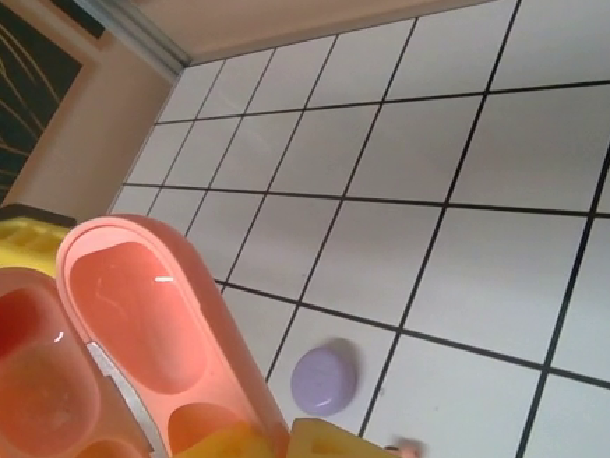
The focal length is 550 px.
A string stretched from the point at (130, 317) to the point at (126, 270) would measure 0.9 centimeters.
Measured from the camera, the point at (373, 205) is 46.0 centimeters away.
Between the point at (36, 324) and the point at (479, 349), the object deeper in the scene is the point at (479, 349).
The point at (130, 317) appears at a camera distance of 9.2 centimeters.
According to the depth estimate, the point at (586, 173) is 36.3 centimeters from the camera.
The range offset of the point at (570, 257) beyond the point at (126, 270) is 25.4 centimeters.
